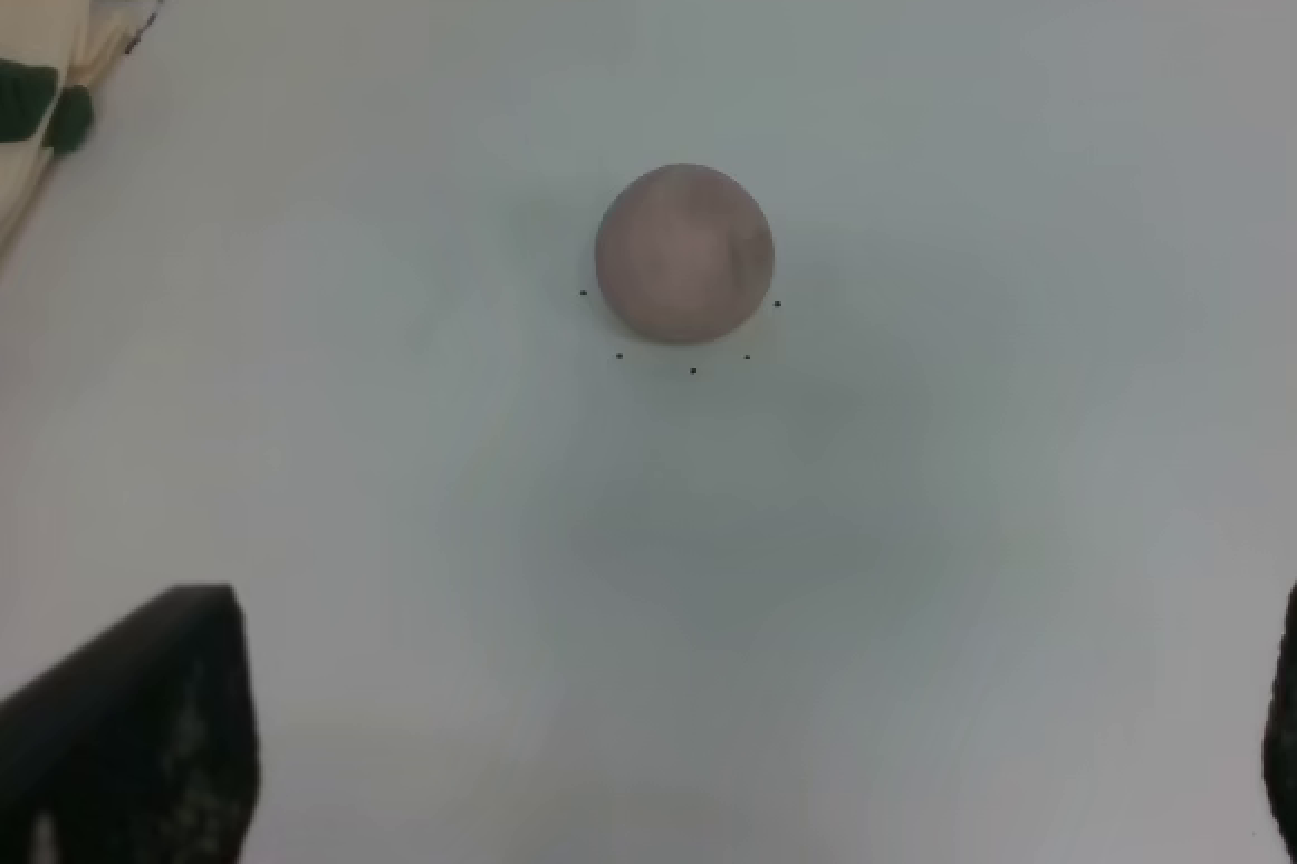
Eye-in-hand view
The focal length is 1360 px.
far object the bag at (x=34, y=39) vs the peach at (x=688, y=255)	The bag
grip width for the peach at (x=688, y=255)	6.5 centimeters
